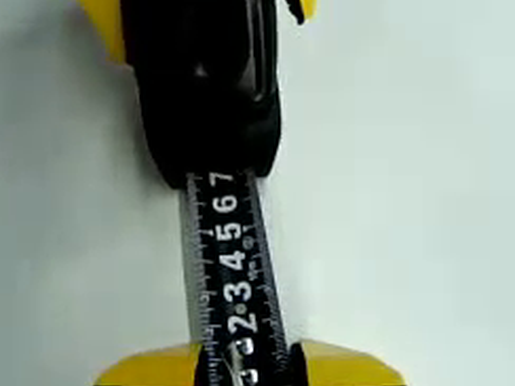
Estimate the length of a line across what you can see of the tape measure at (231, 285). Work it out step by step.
Physical size ≈ 2.2 cm
Opposite edges: (195, 292), (272, 279)
Size in pixels = √((272 - 195)² + (292 - 279)²) = 78 px
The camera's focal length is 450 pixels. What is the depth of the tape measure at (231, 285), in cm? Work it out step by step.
Distance from the camera = focal length × physical size / size in pixels = 450 × 2.2 / 78 = 12.7 cm
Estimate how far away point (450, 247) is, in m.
0.142
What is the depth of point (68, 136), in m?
0.176
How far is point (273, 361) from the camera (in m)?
0.110
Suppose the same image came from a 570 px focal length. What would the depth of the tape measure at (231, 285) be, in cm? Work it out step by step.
Distance from the camera = focal length × physical size / size in pixels = 570 × 2.2 / 78 = 16.1 cm
